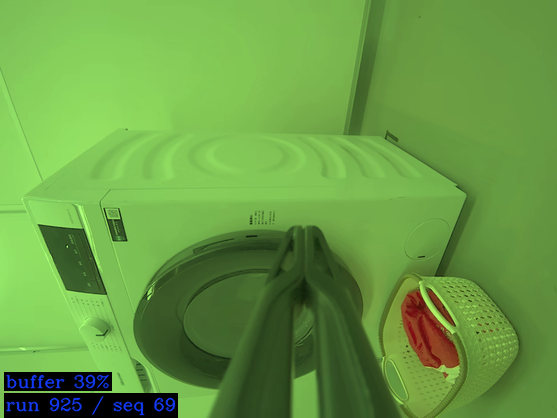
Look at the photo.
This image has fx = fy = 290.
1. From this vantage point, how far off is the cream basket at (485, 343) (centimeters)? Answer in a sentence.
From the lens, the cream basket at (485, 343) is about 40.2 cm away.
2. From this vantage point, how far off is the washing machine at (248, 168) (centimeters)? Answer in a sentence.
The camera sees the washing machine at (248, 168) at a depth of 55.0 cm.
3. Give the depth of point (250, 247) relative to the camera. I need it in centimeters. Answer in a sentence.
Relative to the camera, point (250, 247) sits at a depth of 45.7 cm.
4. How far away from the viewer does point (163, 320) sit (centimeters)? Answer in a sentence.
The distance from the camera to point (163, 320) comes out to 51.1 cm.
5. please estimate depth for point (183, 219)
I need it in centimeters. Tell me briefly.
The image puts point (183, 219) at a depth of 45.3 cm.
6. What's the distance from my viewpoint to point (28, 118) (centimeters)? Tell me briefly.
In camera coordinates, point (28, 118) has a depth of 87.7 cm.
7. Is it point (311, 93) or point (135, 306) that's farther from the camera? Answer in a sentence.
When point (311, 93) and point (135, 306) are compared by camera distance, the farther is point (311, 93).
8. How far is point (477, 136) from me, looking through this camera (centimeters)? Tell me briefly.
Point (477, 136) lies at roughly 50.5 cm from the camera.
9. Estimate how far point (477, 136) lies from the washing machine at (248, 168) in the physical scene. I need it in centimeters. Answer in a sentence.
Going straight from the washing machine at (248, 168) to point (477, 136) covers 42.8 cm.
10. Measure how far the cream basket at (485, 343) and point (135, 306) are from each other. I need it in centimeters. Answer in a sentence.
The real-world distance between the cream basket at (485, 343) and point (135, 306) is approximately 59.4 cm.
